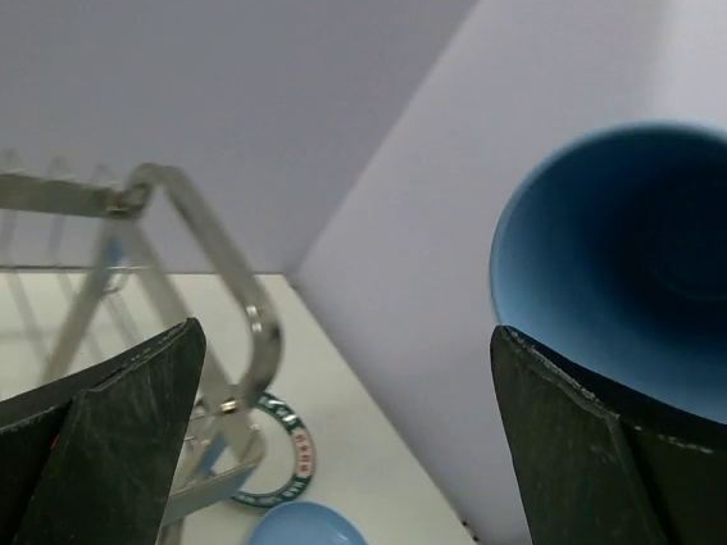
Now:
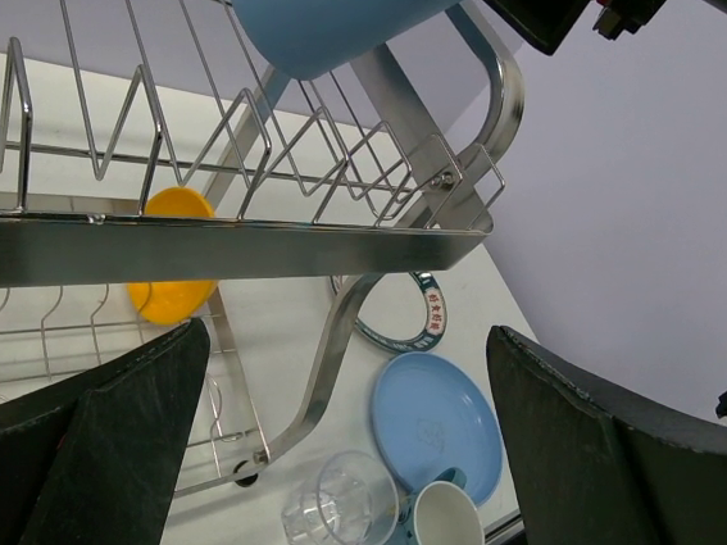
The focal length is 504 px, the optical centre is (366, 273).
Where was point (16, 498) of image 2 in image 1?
on the gripper
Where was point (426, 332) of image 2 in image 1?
[295, 477]
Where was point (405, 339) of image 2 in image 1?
[275, 490]
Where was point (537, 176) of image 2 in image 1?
[386, 299]
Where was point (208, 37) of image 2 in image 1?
[42, 224]
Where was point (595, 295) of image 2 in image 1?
[453, 403]
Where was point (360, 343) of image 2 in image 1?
[227, 506]
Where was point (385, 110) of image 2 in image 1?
hidden
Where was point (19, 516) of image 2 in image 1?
on the gripper
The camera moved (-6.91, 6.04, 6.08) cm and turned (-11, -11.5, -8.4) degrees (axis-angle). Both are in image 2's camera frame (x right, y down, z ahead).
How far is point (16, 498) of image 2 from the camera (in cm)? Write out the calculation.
Match in image 1: it moves with the camera, so can't triangulate
Depth by eye ≈ 6.9 cm
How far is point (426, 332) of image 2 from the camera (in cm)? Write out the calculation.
Match in image 1: (295, 477)
Lens distortion: small
Without the rotation = (295, 477) rotated by (11, 11.5, 8.4) degrees = (377, 365)
Parallax in x = 377 - 426 = -49 px
Pixels from centre = 377 - 366 = 11 px
Depth = (focal length × move right - pixels from centre × move ahead) / parallax = (504 × (-6.91) - 11 × 6.08) / (-49) = (-3482.64 - 66.88) / (-49) = -3549.52 / (-49) = 72.4 cm
